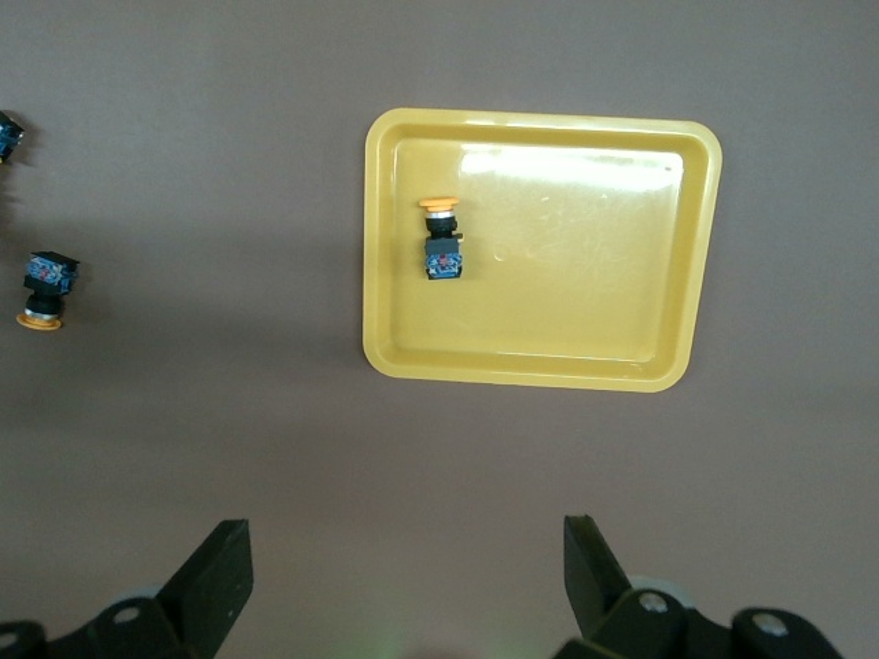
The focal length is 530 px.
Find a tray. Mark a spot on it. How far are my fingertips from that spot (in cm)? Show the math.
Where the fingertips would meet: at (407, 525), depth ≈ 16.4 cm
Tray: at (577, 275), depth ≈ 54.7 cm
Ahead = object depth - fingertip depth = 54.7 - 16.4 = 38.3 cm
Right of the fingertips ≈ 14.9 cm
Down from the fingertips ≈ -11.8 cm
Straight-line distance = √(ahead² + right² + down²) = √(38.3² + 14.9² + (-11.8)²) = 42.8 cm
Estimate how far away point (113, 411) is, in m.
0.608
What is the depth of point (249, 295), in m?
0.568
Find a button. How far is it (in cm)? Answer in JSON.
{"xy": [440, 240], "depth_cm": 51.8}
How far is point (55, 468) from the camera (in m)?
0.629
